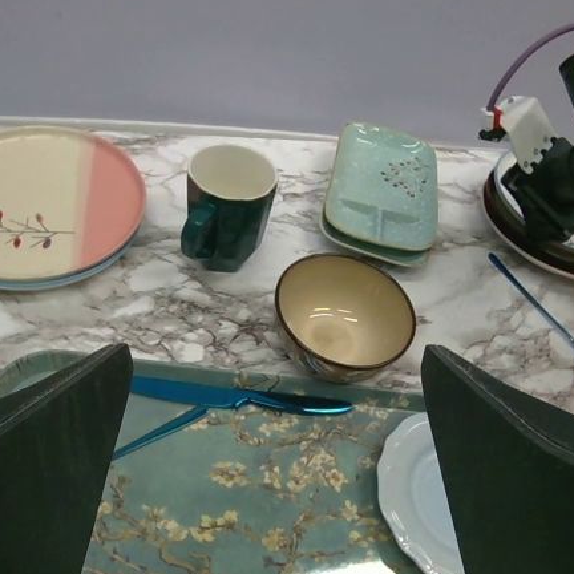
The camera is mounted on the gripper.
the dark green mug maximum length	12.4 centimetres.
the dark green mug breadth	7.5 centimetres.
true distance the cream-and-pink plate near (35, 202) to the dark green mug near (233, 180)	21.1 centimetres.
